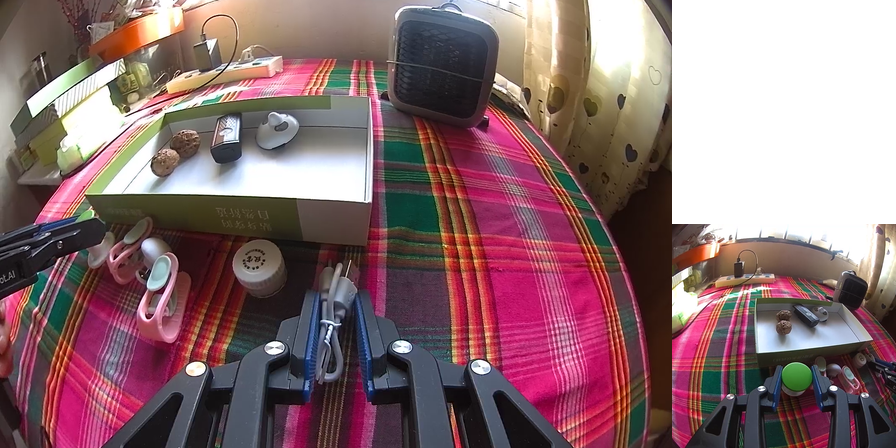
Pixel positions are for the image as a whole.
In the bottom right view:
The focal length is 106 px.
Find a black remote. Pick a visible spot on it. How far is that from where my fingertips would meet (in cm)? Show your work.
Where the fingertips would meet: at (796, 369), depth: about 13.1 cm
Black remote: at (805, 315), depth: about 21.7 cm
Forward = object depth - fingertip depth = 21.7 - 13.1 = 8.6 cm
Right of the fingertips: about 2.0 cm
Down from the fingertips: about -8.9 cm
Distance = sqrt(forward^2 + right^2 + down^2) = sqrt(8.6^2 + 2.0^2 + (-8.9)^2) = 12.5 cm
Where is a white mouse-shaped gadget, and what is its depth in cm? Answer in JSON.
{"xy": [821, 313], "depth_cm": 24.6}
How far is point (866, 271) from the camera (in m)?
0.43
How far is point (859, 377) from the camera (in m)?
0.17
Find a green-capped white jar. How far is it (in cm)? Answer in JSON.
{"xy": [796, 377], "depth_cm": 10.4}
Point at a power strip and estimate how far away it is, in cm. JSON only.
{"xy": [743, 279], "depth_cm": 32.2}
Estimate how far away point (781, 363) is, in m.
0.15
